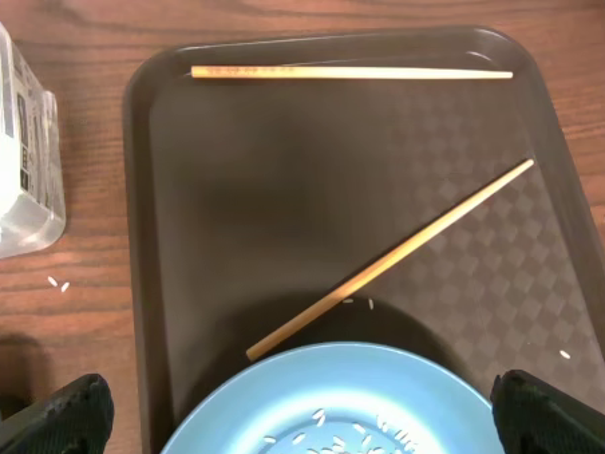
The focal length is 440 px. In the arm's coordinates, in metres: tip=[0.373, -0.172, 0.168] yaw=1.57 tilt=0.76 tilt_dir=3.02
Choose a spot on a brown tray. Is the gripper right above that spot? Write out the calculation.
Brown tray: pixel (569, 268)
Going straight down, the gripper lands at: (271, 384)
Offset right in the image ~ 0.202 m
Offset up in the image ~ 0.076 m
Image right, in the arm's axes = (cos(yaw), sin(yaw)) = (cos(1.57), sin(1.57)) = (0.001, 1.000)
Image up, in the arm's axes = (-sin(yaw), cos(yaw)) = (-1.000, 0.001)
Move = offset right * image right + offset up * image up = 0.202 * (0.001, 1.000) + 0.076 * (-1.000, 0.001) = (-0.076, 0.202) m
Target = tip + move = (0.373, -0.172) + (-0.076, 0.202) = (0.297, 0.030) m
Length of the move = sqrt((-0.076)**2 + 0.202**2) = 0.216 m
Lined up (within 0.02 m)? 0.216 >= 0.02, so no
